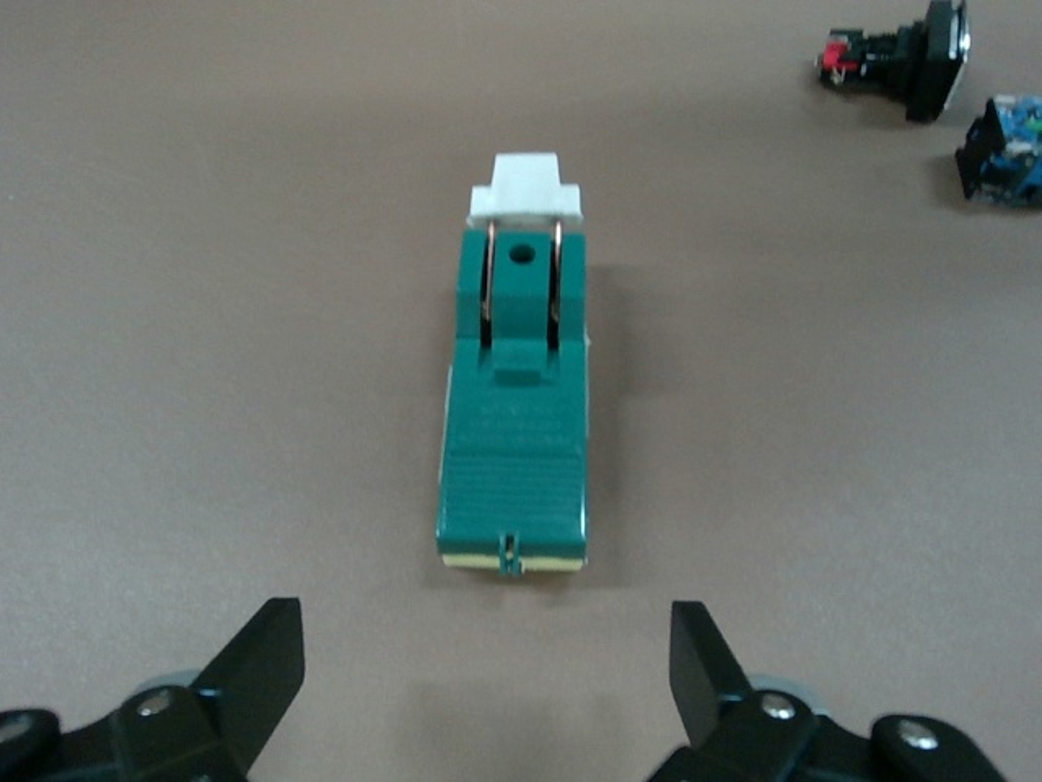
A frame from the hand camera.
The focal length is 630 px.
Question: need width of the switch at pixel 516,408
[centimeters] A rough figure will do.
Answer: 4 centimeters

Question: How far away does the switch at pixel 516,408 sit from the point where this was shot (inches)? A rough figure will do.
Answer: 8 inches

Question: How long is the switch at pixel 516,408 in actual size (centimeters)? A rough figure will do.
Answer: 14 centimeters

